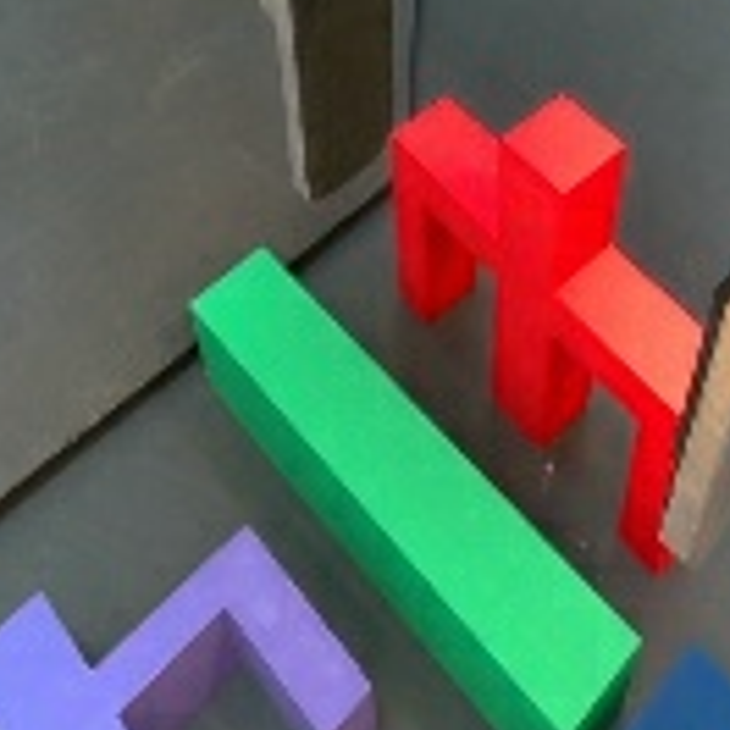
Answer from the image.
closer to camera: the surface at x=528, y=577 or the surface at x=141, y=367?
The surface at x=528, y=577

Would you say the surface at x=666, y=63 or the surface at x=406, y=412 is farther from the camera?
The surface at x=666, y=63

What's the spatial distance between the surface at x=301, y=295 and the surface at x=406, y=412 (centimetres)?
Around 6.3 cm

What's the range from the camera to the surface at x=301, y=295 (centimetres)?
Around 35.7 cm

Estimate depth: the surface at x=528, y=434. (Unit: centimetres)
Around 35.7 cm

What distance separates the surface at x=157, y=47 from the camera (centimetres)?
Around 38.6 cm

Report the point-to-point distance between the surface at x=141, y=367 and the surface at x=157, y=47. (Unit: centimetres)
Around 10.2 cm

